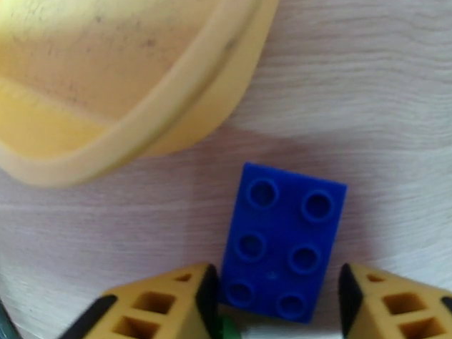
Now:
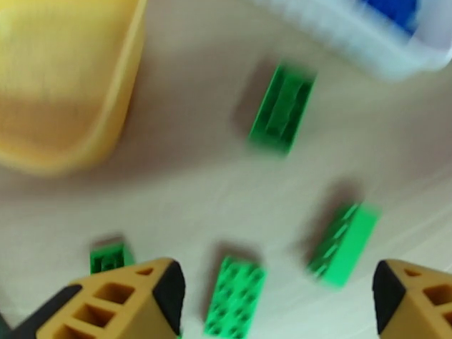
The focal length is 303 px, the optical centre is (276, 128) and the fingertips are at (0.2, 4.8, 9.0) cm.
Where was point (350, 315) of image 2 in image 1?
out of view
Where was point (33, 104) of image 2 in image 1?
[81, 35]
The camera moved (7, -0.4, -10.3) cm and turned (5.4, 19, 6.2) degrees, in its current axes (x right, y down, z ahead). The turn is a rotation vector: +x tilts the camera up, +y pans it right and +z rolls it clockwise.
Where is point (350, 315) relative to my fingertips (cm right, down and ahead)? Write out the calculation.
Same point in image 1: out of view, so can't triangulate
Depth by eye ≈ 21.1 cm
Right of the camera ≈ 6.2 cm
Down from the camera ≈ 15.7 cm
From the fingertips = (right, down, depth) − fingertips = (6.2, 15.7, 21.1) − (0.2, 4.8, 9.0) = (6.0, 10.9, 12.1) cm
Between the fingers? no
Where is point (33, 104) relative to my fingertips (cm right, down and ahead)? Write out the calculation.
Same point in image 1: (81, 35)
Lens distortion: too large to triangulate
Depth by eye ≈ 18.9 cm
Right of the camera ≈ -20.7 cm
Down from the camera ≈ -2.0 cm
From the fingertips = (right, down, depth) − fingertips = (-20.7, -2.0, 18.9) − (0.2, 4.8, 9.0) = (-20.9, -6.8, 9.9) cm
Between the fingers? no
